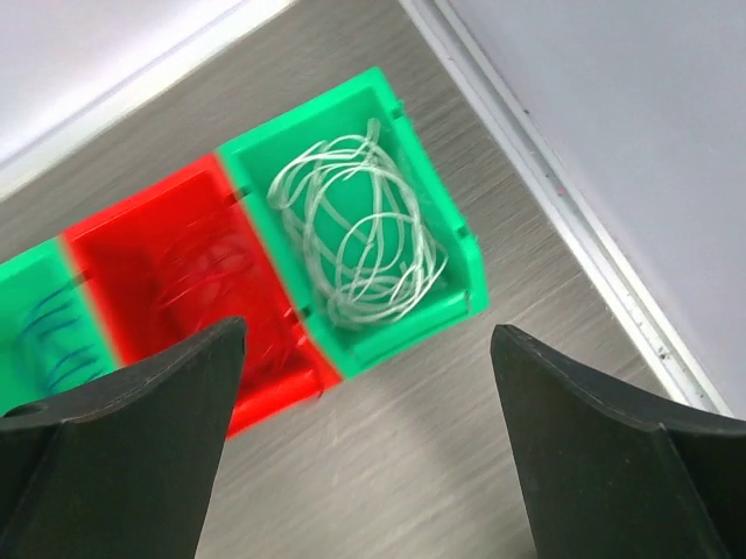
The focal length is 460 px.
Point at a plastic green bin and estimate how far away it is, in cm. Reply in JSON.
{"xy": [252, 157], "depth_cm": 31.3}
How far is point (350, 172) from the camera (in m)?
0.372
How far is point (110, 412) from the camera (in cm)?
7.4
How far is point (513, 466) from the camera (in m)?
0.363
